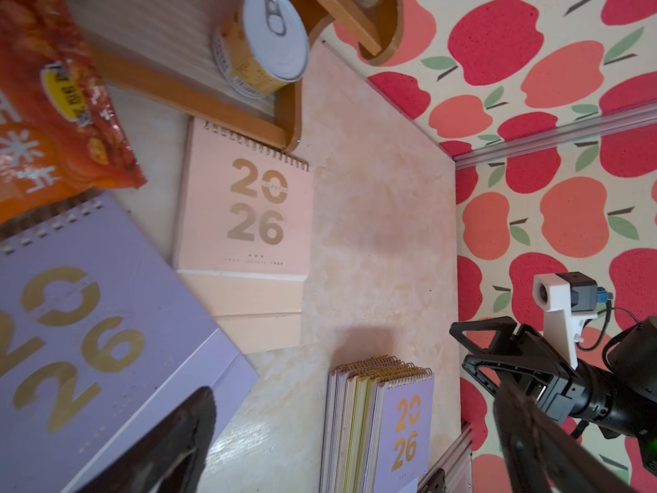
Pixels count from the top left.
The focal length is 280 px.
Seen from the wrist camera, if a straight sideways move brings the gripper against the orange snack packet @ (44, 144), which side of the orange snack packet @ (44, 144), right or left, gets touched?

right

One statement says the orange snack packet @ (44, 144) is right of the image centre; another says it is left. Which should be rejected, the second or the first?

the first

